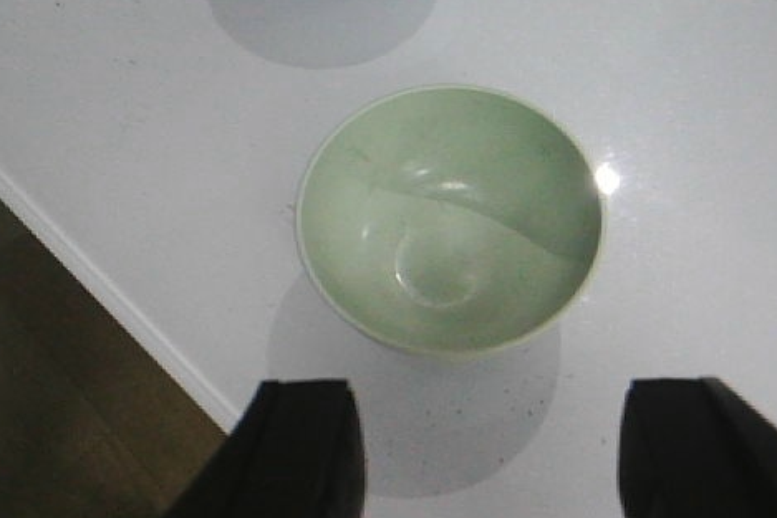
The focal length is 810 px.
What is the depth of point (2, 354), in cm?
111.8
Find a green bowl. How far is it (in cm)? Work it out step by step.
Position in the image: (449, 215)
Edge pixels: (349, 320), (549, 121)
Apparent size = sqrt((549 - 349)**2 + (320 - 121)**2) = 282 px
True size ~ 12.5 cm
Distance from the camera = focal length * true size / apparent size = 810 * 12.5 / 282 = 35.9 cm
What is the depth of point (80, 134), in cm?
42.8
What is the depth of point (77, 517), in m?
1.028
